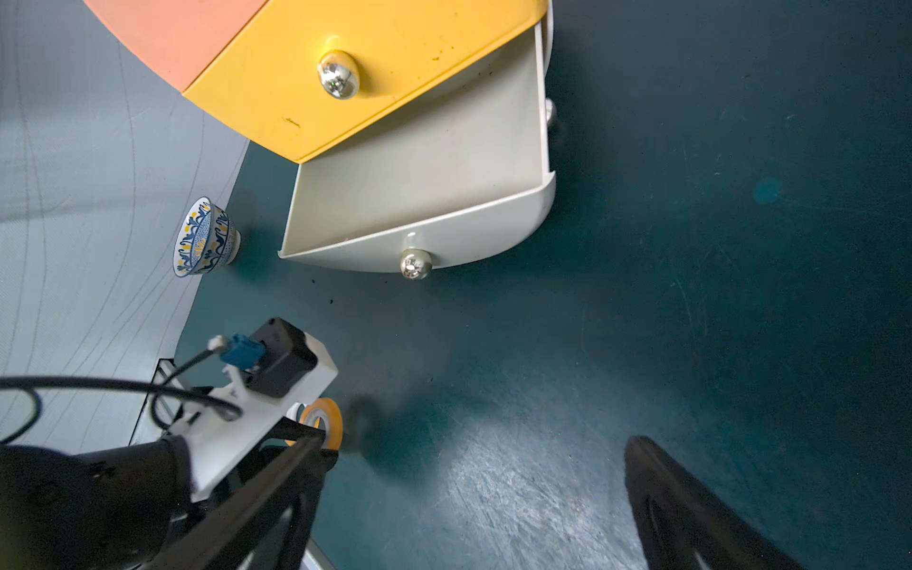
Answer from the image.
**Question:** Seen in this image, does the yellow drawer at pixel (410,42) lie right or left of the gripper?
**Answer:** Left.

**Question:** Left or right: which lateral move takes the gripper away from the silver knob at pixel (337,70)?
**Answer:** Right.

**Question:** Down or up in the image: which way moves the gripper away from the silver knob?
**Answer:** Down.

